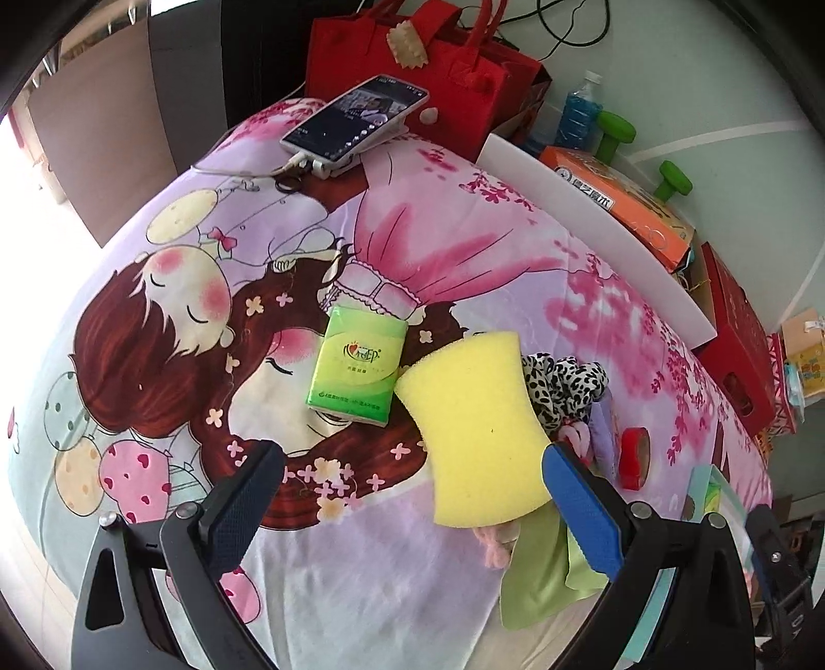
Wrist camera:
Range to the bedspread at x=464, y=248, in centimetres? Around 25.6 centimetres.
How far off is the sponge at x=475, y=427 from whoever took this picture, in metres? Around 0.155 metres.
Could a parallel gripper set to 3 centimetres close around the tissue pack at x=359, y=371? No.
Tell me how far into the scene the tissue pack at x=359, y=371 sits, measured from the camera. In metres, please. Around 0.176 metres.
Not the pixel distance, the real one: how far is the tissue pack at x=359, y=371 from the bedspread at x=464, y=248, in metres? Around 0.148 metres.
